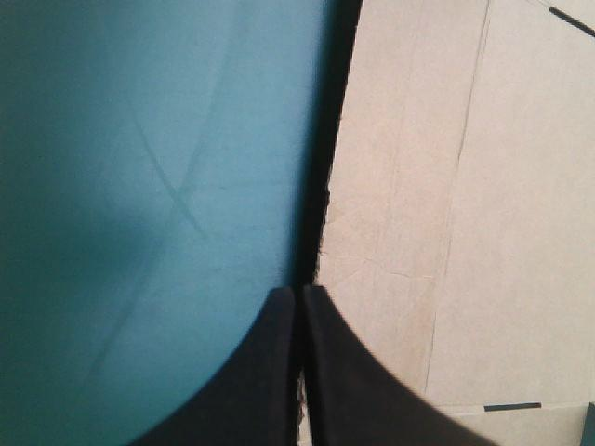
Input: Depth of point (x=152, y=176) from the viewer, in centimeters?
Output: 21.0 cm.
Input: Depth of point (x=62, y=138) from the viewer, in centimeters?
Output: 19.4 cm.
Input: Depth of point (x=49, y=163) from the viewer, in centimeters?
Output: 19.2 cm.
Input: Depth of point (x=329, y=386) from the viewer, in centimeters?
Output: 7.3 cm.
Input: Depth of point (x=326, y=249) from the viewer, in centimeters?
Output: 25.0 cm.
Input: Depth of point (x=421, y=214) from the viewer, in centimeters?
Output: 28.1 cm.
